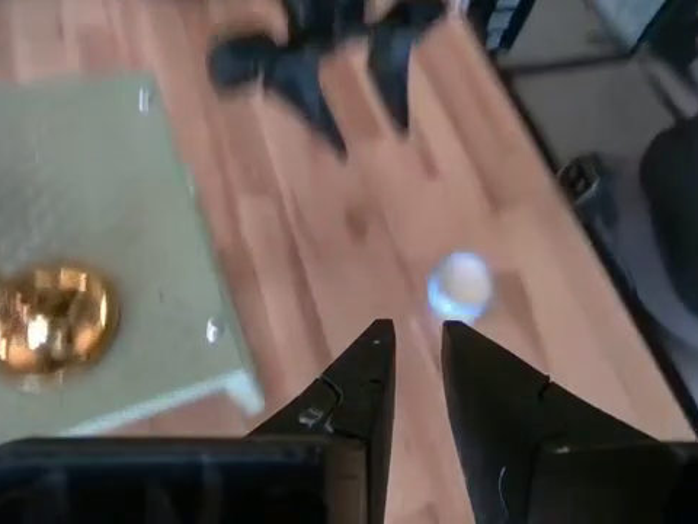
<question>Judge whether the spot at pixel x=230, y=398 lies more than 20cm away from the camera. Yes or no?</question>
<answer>yes</answer>
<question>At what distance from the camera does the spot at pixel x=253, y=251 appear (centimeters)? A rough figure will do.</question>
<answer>around 46cm</answer>
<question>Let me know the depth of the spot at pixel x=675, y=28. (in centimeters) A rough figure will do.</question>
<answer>around 193cm</answer>
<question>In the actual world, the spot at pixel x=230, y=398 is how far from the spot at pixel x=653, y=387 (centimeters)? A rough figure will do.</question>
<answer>around 40cm</answer>
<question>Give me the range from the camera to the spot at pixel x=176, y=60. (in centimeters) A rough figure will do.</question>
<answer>around 56cm</answer>
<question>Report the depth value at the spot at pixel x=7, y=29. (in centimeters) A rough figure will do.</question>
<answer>around 54cm</answer>
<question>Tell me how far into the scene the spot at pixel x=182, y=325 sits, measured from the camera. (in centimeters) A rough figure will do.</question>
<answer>around 27cm</answer>
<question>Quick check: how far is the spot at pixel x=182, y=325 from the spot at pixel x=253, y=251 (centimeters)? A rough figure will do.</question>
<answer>around 20cm</answer>
